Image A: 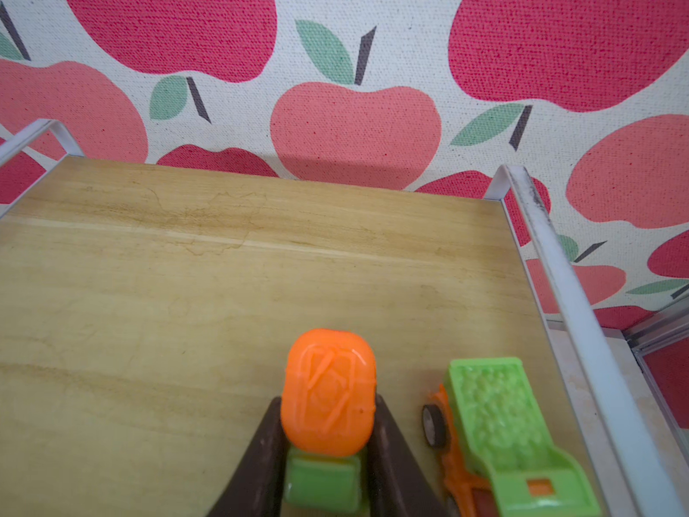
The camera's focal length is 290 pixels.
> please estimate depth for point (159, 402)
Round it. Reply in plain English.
Measured from the camera, point (159, 402) is 11 centimetres away.
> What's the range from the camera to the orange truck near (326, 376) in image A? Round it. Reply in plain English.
In camera coordinates, the orange truck near (326, 376) in image A has a depth of 8 centimetres.
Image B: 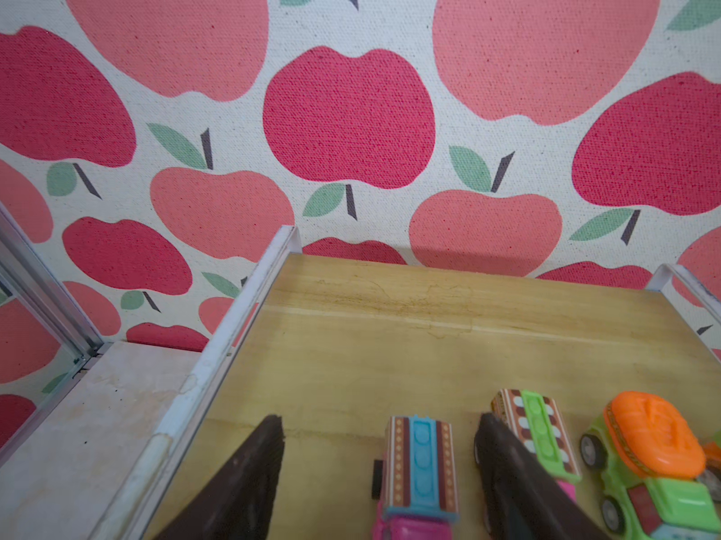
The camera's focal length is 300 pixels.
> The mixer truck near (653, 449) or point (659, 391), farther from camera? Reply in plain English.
Of the mixer truck near (653, 449) and point (659, 391), the one farther from the camera is point (659, 391).
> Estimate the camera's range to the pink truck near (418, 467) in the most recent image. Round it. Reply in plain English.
The z-distance from the camera to the pink truck near (418, 467) in the most recent image is 11 centimetres.
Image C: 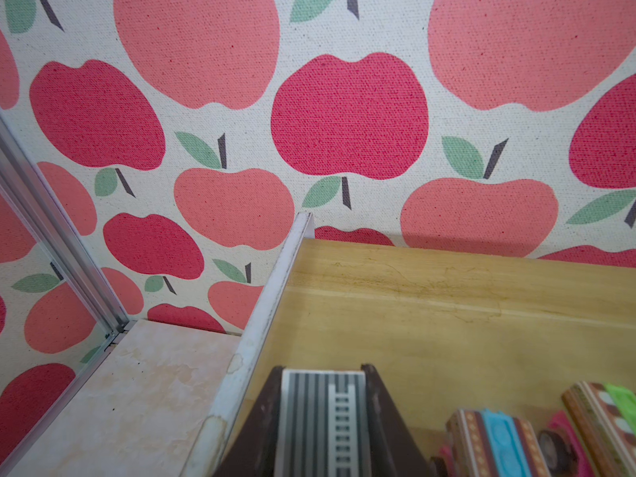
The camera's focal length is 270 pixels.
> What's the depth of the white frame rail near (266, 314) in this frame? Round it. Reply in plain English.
The range from the camera to the white frame rail near (266, 314) is 14 centimetres.
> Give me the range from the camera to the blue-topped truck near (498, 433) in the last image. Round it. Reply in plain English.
From where the picture was taken, the blue-topped truck near (498, 433) in the last image is about 9 centimetres away.
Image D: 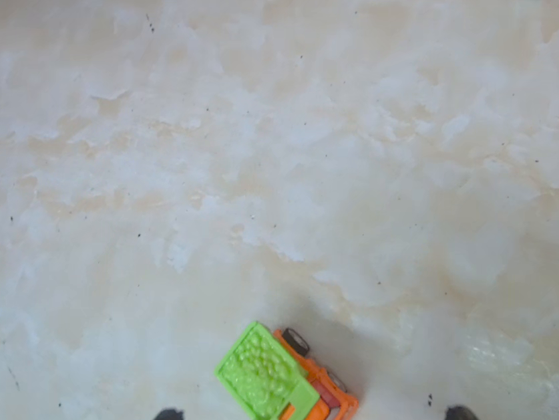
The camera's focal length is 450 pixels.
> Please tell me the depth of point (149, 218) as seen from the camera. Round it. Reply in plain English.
The picture puts point (149, 218) at a depth of 24 centimetres.
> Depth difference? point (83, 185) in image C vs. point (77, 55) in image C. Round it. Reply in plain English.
The additional distance from the camera to point (83, 185) in image C, beyond point (77, 55) in image C, is 11 centimetres.
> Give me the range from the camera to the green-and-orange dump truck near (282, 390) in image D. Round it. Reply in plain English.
The green-and-orange dump truck near (282, 390) in image D sits 17 centimetres from the camera.
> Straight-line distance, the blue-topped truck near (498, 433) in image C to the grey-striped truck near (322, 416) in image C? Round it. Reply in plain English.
The estimated distance from the grey-striped truck near (322, 416) in image C to the blue-topped truck near (498, 433) in image C is 6 centimetres.
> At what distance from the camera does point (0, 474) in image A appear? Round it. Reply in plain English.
From where the picture was taken, point (0, 474) in image A is about 9 centimetres away.
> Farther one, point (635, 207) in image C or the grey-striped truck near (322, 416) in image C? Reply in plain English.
Between point (635, 207) in image C and the grey-striped truck near (322, 416) in image C, the greater distance from the camera belongs to point (635, 207) in image C.
